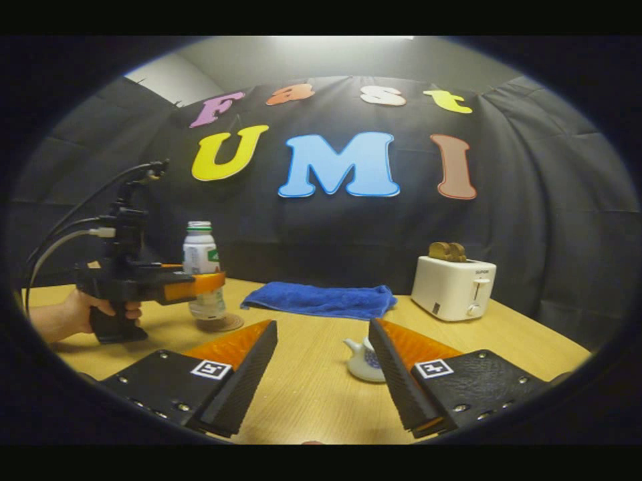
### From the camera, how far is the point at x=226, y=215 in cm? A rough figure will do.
~70 cm

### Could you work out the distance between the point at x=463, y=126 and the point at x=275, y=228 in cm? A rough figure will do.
~78 cm

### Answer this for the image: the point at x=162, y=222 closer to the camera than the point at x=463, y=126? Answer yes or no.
No

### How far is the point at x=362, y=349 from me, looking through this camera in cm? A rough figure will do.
~20 cm

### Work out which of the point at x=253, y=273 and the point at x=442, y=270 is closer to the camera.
The point at x=442, y=270

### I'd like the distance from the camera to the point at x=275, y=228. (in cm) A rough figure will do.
~66 cm

